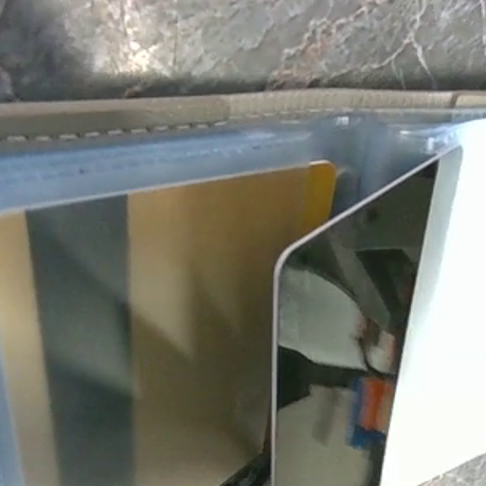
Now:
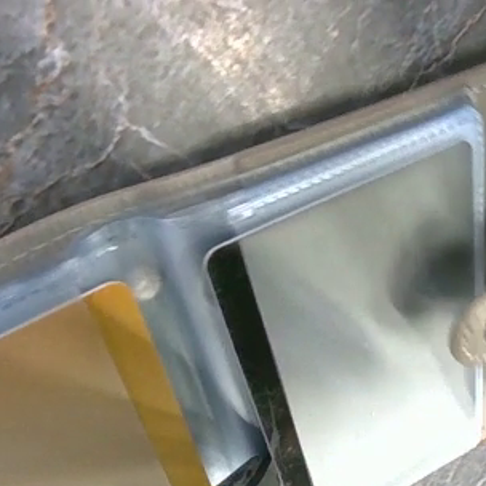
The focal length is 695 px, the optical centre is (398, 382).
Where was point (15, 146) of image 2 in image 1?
[336, 28]
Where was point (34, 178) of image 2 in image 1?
[336, 62]
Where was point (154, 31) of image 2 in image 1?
out of view
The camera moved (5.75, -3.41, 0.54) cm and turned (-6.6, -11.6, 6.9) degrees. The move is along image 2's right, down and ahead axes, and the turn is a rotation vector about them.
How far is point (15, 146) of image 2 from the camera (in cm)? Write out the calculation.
Match in image 1: (336, 28)
Lens distortion: too large to triangulate
Depth by eye ≈ 9.6 cm
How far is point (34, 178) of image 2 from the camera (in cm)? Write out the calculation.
Match in image 1: (336, 62)
Lens distortion: small
With the camera's turn undone = (336, 62) rotated by (6.6, 11.6, -6.9) degrees = (432, -38)
Parallax in x = 432 - 34 = 398 px
Pixels from centre = 432 - 398 = 34 px
Depth = (focal length · move right - pixels from centre · move ahead) / parallax = (695 · 5.75 - 34 · 0.54) / 398 = (3996.25 - 18.36) / 398 = 3977.89 / 398 = 10.0 cm
